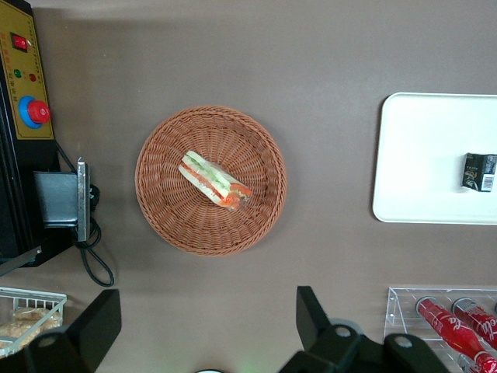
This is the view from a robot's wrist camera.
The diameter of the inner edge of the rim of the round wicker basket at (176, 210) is 27.3cm.
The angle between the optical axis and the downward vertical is 9°.
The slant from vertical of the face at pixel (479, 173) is 12°.
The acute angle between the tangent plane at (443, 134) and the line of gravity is 90°.
